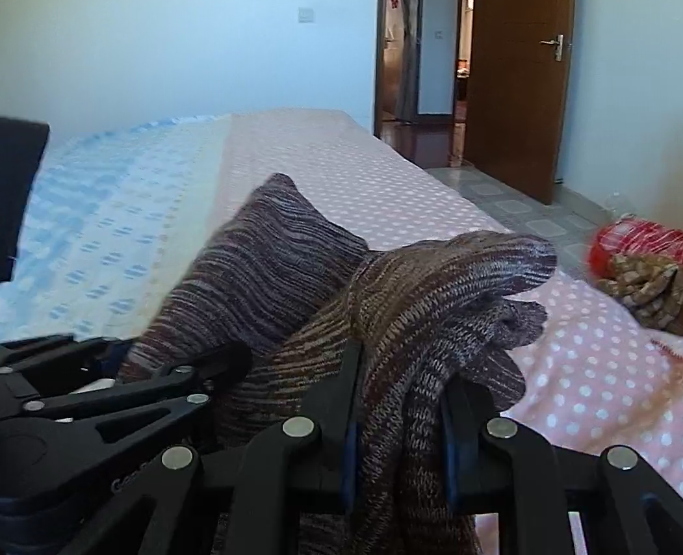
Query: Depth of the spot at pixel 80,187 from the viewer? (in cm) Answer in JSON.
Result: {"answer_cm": 71.2}
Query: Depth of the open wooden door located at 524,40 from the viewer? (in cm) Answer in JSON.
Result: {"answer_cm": 186.5}
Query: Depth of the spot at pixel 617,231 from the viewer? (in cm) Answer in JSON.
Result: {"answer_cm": 137.7}
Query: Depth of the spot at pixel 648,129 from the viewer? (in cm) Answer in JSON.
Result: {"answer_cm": 133.6}
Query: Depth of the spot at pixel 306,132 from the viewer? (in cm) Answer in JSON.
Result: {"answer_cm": 100.3}
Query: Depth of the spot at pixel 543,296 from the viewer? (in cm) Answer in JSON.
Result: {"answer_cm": 35.2}
